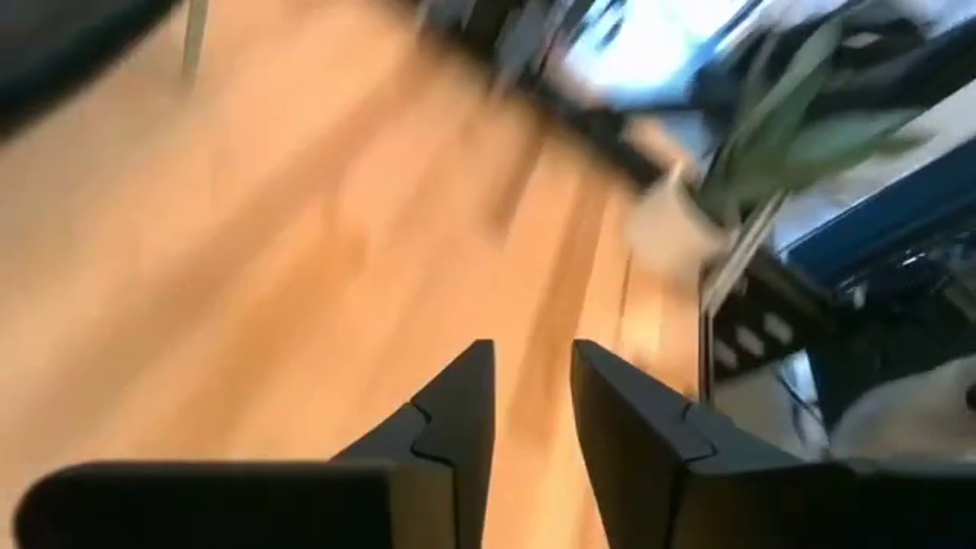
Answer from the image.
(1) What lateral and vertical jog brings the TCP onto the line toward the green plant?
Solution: Approximately 0.239 meters right and 0.015 meters up.
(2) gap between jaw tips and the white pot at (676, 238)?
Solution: roughly 0.416 meters
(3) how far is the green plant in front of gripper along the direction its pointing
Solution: 0.335 meters along the approach axis.
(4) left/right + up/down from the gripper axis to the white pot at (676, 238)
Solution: It's 0.170 meters right and 0.072 meters down.
